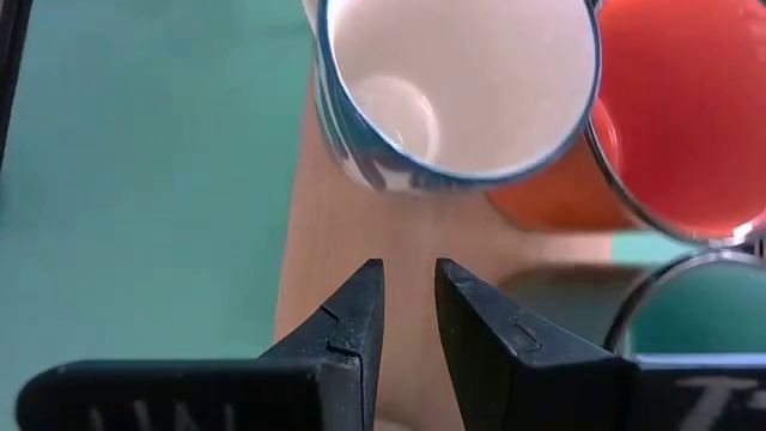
which way to nudge the arm for the orange mug near 668,175, left or right Answer: right
Vertical offset of the orange mug near 668,175 w.r.t. gripper axis, end-effector frame. Give it in cm. Answer: up: 0.6
What's the approach-axis offset to the orange mug near 668,175 from the fingertips in cm? Answer: 9.5
